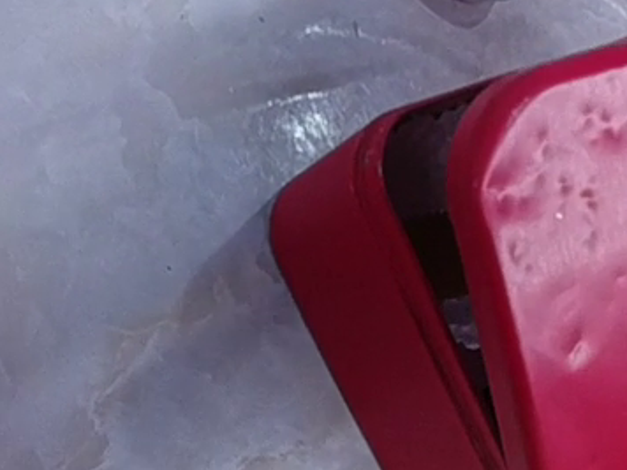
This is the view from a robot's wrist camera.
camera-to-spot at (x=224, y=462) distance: 17 centimetres
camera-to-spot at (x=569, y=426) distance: 12 centimetres
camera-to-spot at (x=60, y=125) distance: 17 centimetres
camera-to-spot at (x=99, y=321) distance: 16 centimetres
